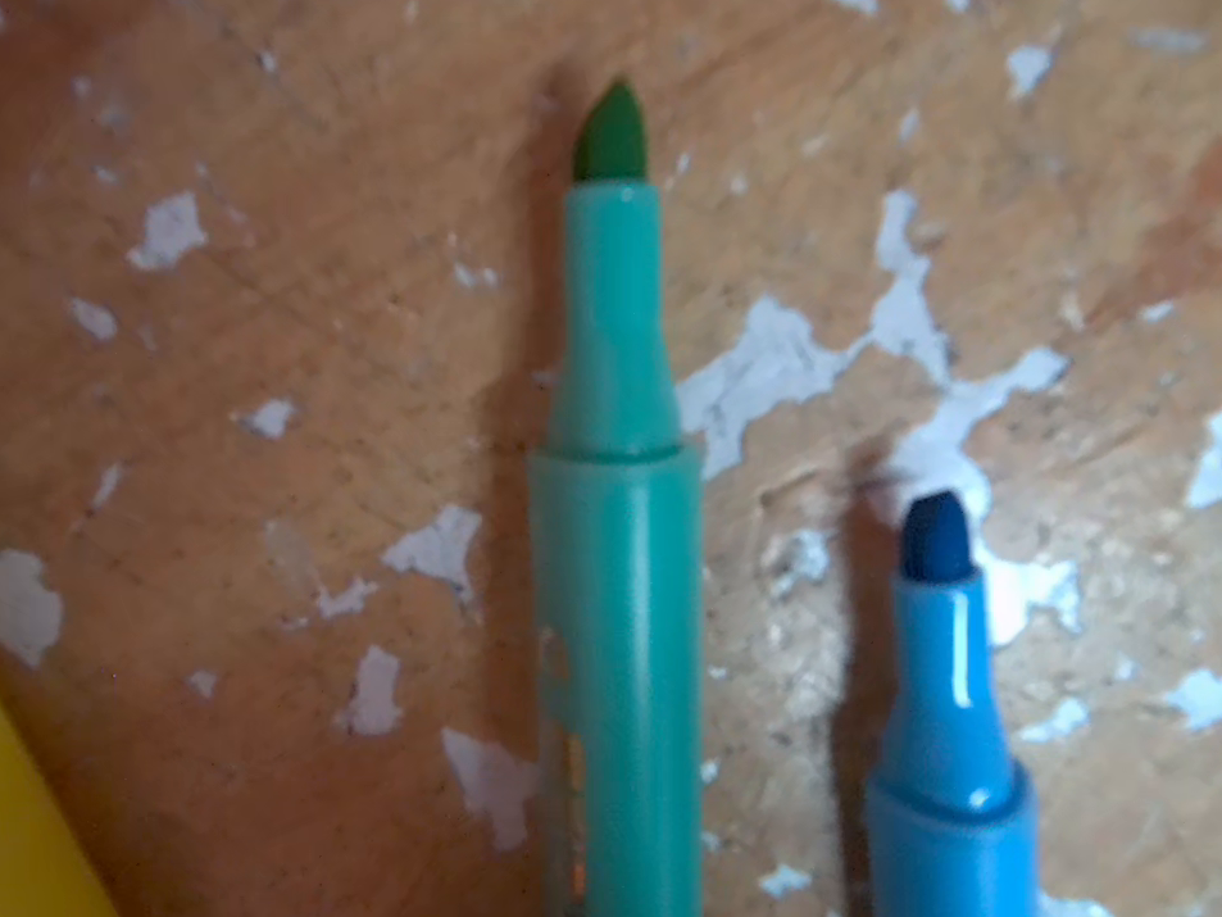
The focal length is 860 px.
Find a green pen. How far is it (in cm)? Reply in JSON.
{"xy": [612, 471], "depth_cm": 6.9}
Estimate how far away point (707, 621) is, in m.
0.084
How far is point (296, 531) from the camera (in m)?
0.081
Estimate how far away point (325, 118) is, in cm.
7.3
